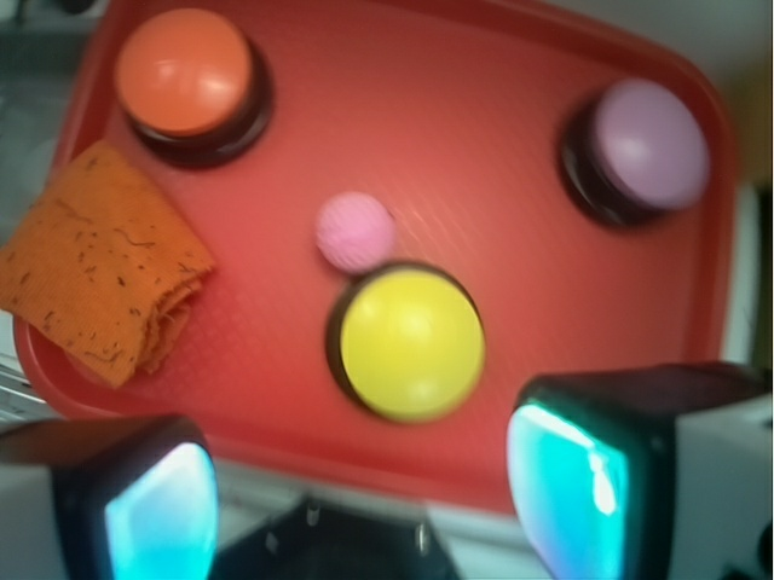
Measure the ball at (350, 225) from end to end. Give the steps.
True span ≈ 4.3 cm
Opposite edges: (332, 198), (376, 264)
Span in pixels = √((376 − 332)² + (264 − 198)²) = 79 px
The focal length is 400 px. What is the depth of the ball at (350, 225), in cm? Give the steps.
Distance = focal length × true span / span in pixels = 400 × 4.3 / 79 = 21.8 cm
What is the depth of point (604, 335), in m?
0.246
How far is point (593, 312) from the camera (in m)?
0.247
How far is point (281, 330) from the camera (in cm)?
23.6
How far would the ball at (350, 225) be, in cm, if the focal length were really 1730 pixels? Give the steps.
Distance = focal length × true span / span in pixels = 1730 × 4.3 / 79 = 94.2 cm
